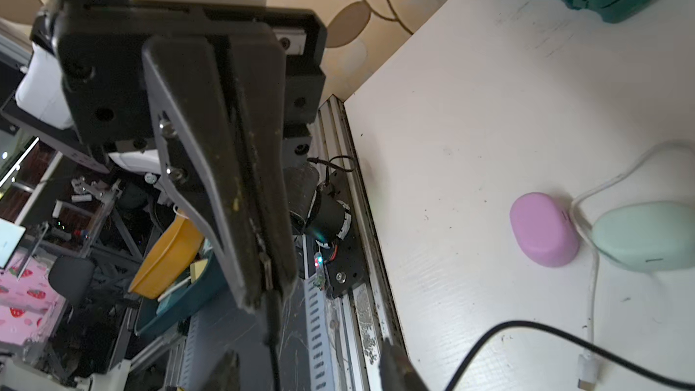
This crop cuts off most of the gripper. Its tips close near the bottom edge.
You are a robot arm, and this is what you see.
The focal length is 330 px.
Question: Still short of the pink case located at <544, 229> after the jaws advance 8 cm straight ahead? (Y/N)
Answer: Y.

Question: How far to the left or right of where the gripper is pointing is the pink case located at <544, 229> in cm?
Answer: Right 19.5 cm.

Question: How long is a straight line from the fingertips to the plug located at <586, 360> in cm?
Answer: About 25.0 cm.

